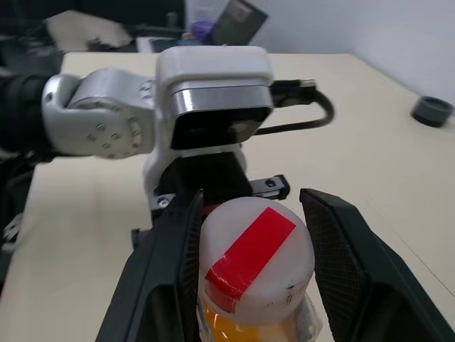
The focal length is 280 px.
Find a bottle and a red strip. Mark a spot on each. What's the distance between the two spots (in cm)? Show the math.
Bottle: at (257, 254), depth ≈ 8.4 cm
Red strip: at (232, 273), depth ≈ 7.9 cm
Offset in the image plane ≈ 0.8 cm
Depth offset = 8.4 − 7.9 = 0.5 cm
Straight-line distance = √(offset in the image plane² + depth offset²) = √(0.8² + 0.5²) = 0.9 cm
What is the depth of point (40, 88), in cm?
19.6
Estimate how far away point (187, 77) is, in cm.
10.4
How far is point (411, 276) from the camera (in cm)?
6.2
